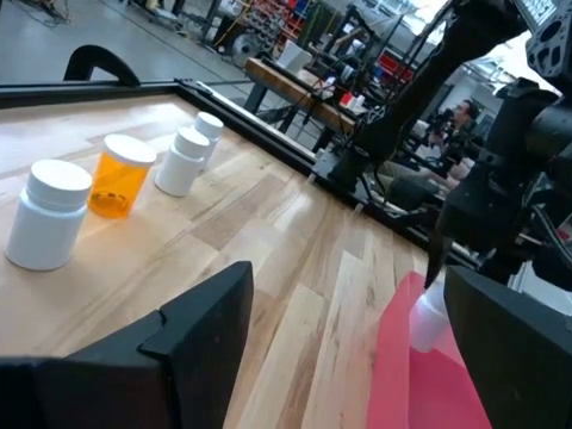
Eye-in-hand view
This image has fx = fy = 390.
Of two statements, 'the glossy red-pink basket @ <424, 398> is left of the centre' and 'the glossy red-pink basket @ <424, 398> is right of the centre', which is false, the second or the first?
(A) the first
(B) the second
Answer: (A) the first
Left or right: which direction should I push the glossy red-pink basket @ <424, 398> to widen its gap from the photo's centre line?
(A) left
(B) right
Answer: (B) right
